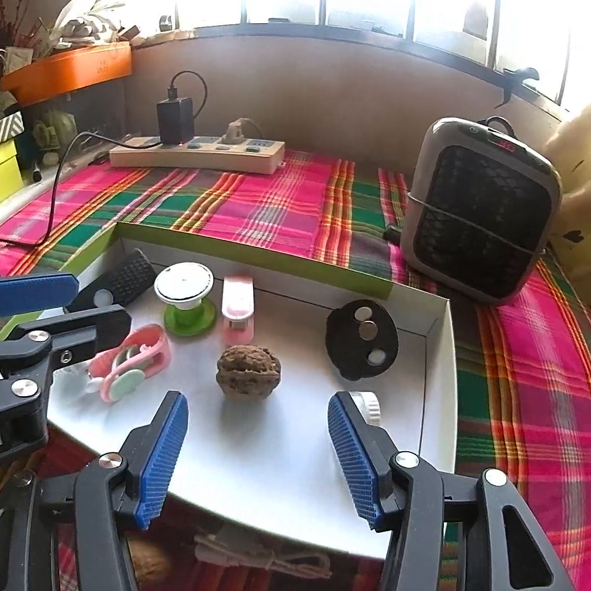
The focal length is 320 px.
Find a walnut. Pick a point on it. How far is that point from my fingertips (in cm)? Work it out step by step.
Where the fingertips would meet: at (257, 406), depth ≈ 12.9 cm
Walnut: at (247, 369), depth ≈ 14.7 cm
Ahead = object depth − fingertip depth = 14.7 − 12.9 = 1.8 cm
Right of the fingertips ≈ -0.4 cm
Down from the fingertips ≈ -1.3 cm
Distance = √(ahead² + right² + down²) = √(1.8² + (-0.4)² + (-1.3)²) = 2.3 cm
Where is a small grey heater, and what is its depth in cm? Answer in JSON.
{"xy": [485, 197], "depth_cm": 16.4}
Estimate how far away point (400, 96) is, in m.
0.359
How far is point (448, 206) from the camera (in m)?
0.185
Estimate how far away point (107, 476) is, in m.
0.068
